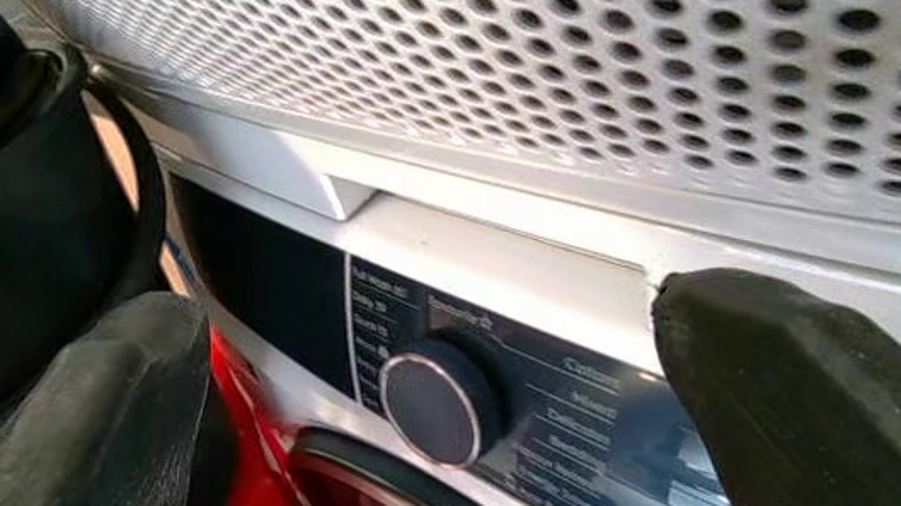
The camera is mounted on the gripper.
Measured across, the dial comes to 46 millimeters.
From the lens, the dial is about 243 millimeters away.
